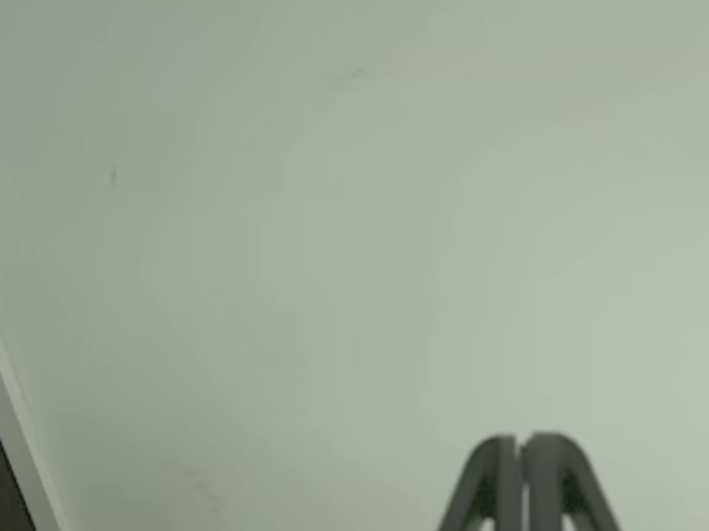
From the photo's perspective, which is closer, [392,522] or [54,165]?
[54,165]

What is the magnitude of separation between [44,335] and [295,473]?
23.2cm

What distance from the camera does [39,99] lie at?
0.678m

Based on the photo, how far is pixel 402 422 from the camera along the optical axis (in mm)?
747

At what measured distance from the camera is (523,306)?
0.678m

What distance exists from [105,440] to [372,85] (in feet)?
1.320

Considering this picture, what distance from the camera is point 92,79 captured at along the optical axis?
2.178ft

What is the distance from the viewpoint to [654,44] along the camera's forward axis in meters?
0.579

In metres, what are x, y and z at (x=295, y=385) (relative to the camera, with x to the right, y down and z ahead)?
(-0.047, 0.099, 0.748)

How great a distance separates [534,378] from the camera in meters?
0.704

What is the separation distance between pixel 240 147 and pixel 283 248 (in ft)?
0.261

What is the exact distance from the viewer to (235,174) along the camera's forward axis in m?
0.676

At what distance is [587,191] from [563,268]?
0.062 metres

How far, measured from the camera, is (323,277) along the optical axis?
699mm

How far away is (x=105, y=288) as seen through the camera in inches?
29.06

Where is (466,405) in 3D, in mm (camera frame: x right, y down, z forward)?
(92, 115, 726)

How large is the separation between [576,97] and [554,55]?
31mm

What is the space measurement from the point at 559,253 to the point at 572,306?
0.046 m

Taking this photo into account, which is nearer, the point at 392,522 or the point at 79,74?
the point at 79,74

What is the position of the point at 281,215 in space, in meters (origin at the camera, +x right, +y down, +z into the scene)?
(-0.051, -0.035, 0.682)
